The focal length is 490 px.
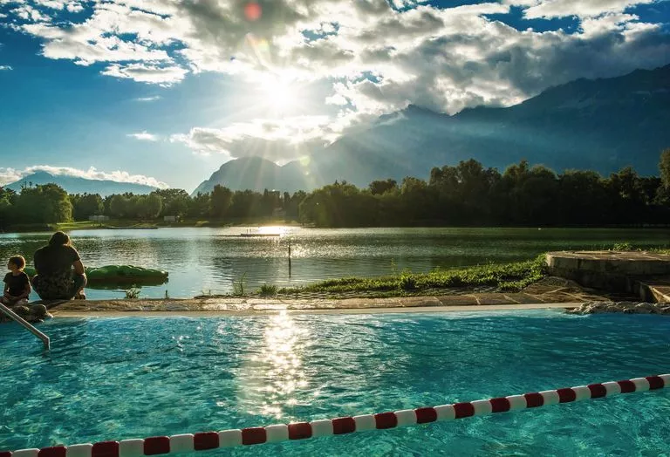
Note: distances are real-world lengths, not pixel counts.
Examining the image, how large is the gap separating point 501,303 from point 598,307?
2158 millimetres

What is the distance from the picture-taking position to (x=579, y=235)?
262 feet

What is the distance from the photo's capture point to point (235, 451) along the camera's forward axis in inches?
221

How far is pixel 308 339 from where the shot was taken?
970cm

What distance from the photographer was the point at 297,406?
677cm

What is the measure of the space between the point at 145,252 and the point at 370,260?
99.3 ft

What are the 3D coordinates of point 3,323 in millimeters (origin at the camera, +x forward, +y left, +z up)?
(11102, 7503, -2159)

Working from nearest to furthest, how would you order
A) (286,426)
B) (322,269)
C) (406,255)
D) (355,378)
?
(286,426)
(355,378)
(322,269)
(406,255)

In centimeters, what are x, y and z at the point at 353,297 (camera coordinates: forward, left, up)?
(1520, -58, -215)

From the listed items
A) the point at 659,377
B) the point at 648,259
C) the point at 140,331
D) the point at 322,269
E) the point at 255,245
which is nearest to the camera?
the point at 659,377

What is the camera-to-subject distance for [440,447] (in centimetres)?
571

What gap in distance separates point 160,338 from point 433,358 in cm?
539

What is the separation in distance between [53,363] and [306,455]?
18.3 ft

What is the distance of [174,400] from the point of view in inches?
275

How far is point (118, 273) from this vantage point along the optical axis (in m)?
31.8

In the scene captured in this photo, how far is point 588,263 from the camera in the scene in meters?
14.2

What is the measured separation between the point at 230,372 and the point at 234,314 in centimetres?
335

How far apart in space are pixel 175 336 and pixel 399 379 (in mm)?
4854

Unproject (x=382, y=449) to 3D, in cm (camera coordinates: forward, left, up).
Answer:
(565, -55, -254)

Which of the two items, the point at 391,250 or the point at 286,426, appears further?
the point at 391,250

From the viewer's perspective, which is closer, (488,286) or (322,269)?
(488,286)

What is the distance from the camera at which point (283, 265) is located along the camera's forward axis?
4044 centimetres

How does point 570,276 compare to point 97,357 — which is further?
point 570,276
